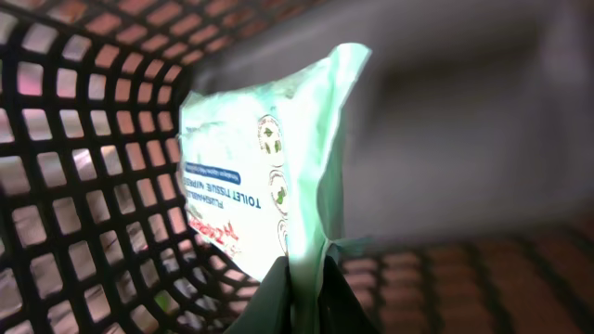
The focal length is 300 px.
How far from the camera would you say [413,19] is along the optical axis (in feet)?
0.714

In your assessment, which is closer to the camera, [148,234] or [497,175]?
[497,175]

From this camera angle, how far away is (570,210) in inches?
7.90

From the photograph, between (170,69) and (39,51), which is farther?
(170,69)

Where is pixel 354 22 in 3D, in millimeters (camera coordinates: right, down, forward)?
(43, -113, 233)

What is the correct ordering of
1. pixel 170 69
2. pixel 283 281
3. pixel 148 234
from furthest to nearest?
pixel 170 69, pixel 148 234, pixel 283 281

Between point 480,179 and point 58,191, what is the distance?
303 millimetres

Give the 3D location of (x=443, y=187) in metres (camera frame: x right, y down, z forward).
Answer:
(0.110, 0.015, 0.230)

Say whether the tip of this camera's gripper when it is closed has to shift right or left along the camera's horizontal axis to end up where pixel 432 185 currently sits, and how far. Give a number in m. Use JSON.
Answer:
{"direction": "right", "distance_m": 0.105}

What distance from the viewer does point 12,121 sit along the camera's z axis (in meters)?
0.194

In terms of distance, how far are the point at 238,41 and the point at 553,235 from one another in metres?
0.289

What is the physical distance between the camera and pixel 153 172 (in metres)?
0.265

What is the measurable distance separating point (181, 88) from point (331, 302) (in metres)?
0.281

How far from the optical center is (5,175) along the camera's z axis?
0.189 m

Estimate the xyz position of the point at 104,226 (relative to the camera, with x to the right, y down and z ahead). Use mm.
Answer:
(-147, 45, 226)

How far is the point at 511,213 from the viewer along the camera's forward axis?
0.214 meters

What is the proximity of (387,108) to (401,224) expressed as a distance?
0.095 m

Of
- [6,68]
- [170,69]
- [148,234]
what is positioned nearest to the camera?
[6,68]

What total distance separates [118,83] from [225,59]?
0.093 metres

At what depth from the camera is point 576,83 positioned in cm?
18.8

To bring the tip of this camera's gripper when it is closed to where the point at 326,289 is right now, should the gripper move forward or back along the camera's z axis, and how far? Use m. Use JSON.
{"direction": "back", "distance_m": 0.024}

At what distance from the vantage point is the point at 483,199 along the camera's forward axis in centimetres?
22.0

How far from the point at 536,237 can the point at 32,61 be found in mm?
365

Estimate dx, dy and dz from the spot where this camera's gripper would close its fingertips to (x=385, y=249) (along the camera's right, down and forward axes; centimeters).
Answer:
(7.4, 3.5, 15.9)

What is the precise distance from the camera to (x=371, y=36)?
231 mm

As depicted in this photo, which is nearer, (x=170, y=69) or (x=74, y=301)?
(x=74, y=301)

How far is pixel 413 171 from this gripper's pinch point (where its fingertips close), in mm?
172
